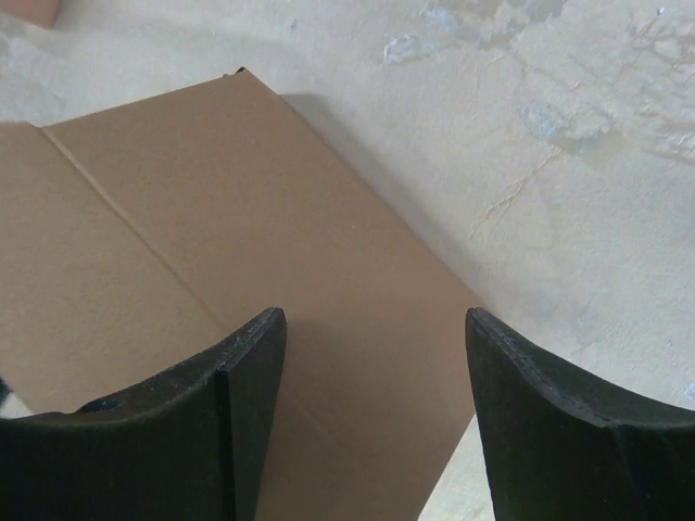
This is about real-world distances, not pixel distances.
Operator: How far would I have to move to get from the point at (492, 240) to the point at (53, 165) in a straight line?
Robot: 0.194 m
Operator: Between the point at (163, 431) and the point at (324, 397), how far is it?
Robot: 0.084 m
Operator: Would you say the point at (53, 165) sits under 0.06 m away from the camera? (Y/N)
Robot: N
